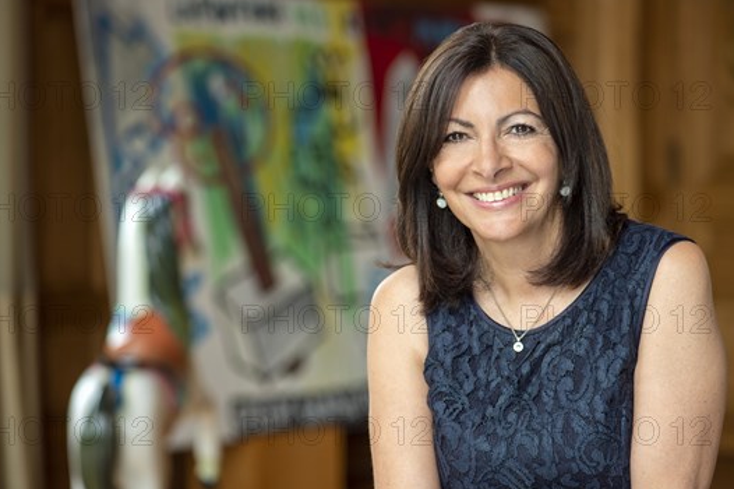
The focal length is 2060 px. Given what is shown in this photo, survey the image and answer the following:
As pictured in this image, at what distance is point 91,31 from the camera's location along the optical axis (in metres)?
6.22

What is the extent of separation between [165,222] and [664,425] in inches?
83.7

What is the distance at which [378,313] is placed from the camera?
3137 mm

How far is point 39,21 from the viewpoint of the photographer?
656cm

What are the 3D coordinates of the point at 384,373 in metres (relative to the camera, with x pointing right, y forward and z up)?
(0.03, 3.10, -0.19)

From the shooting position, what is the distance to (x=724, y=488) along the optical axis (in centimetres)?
762

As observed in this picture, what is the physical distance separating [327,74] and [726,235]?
2084 millimetres

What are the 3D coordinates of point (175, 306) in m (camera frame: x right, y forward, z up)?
(-0.45, 4.86, -0.15)

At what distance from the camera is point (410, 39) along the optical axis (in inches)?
294

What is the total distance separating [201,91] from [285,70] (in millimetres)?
422

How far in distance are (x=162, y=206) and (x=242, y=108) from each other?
2.01m

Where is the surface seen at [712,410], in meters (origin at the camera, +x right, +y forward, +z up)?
(0.48, 2.84, -0.23)

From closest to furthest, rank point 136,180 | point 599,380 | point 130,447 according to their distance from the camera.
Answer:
point 599,380 → point 130,447 → point 136,180

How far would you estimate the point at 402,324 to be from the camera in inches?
124

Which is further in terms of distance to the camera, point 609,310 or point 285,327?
point 285,327

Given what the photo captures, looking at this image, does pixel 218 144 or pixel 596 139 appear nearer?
pixel 596 139

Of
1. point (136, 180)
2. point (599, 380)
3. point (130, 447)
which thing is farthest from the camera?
point (136, 180)

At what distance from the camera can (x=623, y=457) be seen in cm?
289

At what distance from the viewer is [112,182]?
6.18m

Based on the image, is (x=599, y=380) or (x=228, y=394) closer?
(x=599, y=380)

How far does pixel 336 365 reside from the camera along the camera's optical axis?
6.93 m

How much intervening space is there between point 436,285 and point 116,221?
10.4 feet

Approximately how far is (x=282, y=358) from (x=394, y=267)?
352 centimetres
